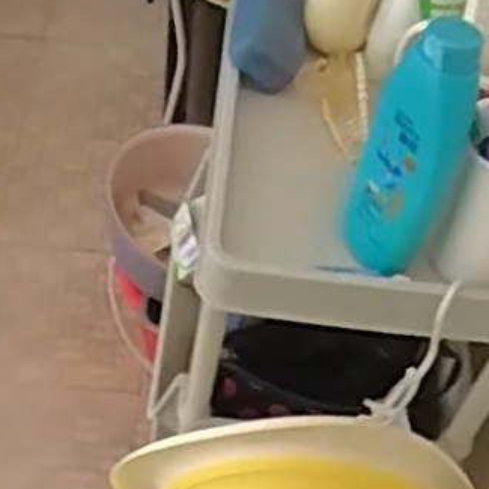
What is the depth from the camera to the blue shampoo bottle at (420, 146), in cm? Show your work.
Edges: (456, 17), (372, 273)
True size across the line of sight ≈ 15.5 cm
Size in pixels = √((456 − 372)² + (273 − 17)²) = 269 px
Focal length ≈ 970 px
Distance = focal length × true size ÷ size in pixels = 970 × 15.5 ÷ 269 = 55.9 cm
